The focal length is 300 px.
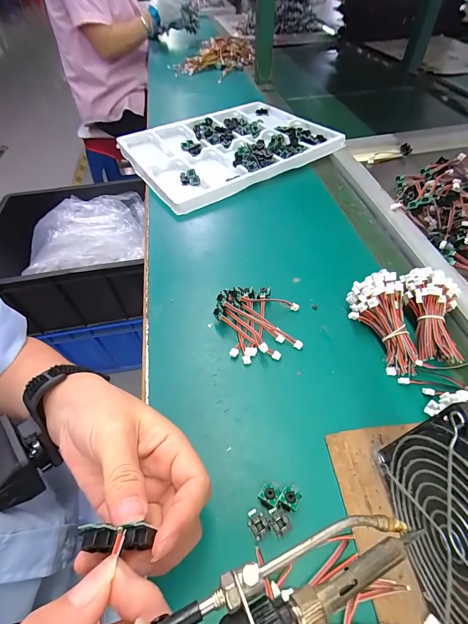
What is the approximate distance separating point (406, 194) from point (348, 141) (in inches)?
7.02

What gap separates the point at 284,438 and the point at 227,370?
86mm

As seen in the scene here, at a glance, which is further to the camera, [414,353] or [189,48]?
[189,48]

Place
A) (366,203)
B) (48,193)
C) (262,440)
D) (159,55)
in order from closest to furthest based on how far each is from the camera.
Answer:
(262,440) < (366,203) < (48,193) < (159,55)

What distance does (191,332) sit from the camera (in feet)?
1.097

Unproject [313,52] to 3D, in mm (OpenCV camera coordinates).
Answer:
(349, -1145, 1307)

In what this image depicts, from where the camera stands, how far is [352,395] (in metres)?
0.289

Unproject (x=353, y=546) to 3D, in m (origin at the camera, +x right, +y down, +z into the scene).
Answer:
(0.087, 0.170, 0.216)

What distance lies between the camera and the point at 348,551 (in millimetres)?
213

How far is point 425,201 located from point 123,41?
122.9 cm

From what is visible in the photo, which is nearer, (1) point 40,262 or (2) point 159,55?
(1) point 40,262

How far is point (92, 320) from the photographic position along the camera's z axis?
871 millimetres

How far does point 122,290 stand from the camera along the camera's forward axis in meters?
0.804

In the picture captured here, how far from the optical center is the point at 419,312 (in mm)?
315

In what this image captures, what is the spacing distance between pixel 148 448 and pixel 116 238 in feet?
2.582

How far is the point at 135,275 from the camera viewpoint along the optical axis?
75.9cm

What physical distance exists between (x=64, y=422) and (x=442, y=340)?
33.8cm

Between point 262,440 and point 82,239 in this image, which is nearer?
point 262,440

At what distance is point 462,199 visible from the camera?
40.2 cm

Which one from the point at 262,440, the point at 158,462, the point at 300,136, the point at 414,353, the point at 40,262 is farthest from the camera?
the point at 40,262

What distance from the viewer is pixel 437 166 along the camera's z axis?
501 millimetres

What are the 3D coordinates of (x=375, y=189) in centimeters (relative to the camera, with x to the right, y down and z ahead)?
(23.6, -20.3, 49.4)

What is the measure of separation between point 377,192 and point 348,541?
0.479 metres
